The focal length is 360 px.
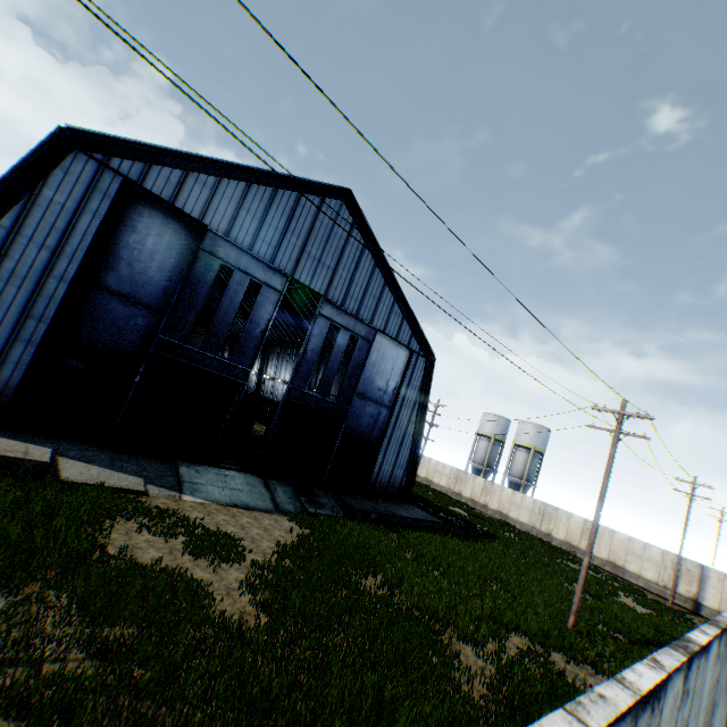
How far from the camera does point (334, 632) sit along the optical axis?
8.78 metres

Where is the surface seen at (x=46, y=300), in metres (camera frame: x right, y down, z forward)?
(-11.98, -2.38, 13.72)

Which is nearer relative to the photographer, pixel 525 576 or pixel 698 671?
pixel 698 671

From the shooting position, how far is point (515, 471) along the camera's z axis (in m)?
47.9

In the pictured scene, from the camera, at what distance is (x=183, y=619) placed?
7430 millimetres

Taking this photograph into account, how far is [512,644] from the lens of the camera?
39.6 ft

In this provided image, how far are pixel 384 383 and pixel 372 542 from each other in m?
11.0

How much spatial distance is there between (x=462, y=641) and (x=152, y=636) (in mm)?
8739

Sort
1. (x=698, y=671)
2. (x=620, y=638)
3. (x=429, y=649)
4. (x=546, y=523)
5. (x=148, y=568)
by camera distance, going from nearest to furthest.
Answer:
(x=698, y=671)
(x=148, y=568)
(x=429, y=649)
(x=620, y=638)
(x=546, y=523)

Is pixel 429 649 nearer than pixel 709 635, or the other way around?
pixel 709 635

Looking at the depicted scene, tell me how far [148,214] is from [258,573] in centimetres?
1510

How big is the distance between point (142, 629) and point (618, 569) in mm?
39372

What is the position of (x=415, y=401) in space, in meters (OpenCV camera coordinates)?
(3.84, 2.83, 27.02)

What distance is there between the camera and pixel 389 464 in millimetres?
25938

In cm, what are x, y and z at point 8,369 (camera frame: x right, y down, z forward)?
(-1295, 23, 1327)

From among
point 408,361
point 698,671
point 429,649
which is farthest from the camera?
point 408,361

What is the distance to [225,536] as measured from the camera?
12219mm

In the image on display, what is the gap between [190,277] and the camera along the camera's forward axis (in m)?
16.6

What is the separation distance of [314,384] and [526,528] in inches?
1083

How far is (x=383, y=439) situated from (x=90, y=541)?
1809 cm

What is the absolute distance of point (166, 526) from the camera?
11.3m

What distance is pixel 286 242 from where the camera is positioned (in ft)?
64.0

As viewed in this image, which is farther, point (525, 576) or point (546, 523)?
point (546, 523)
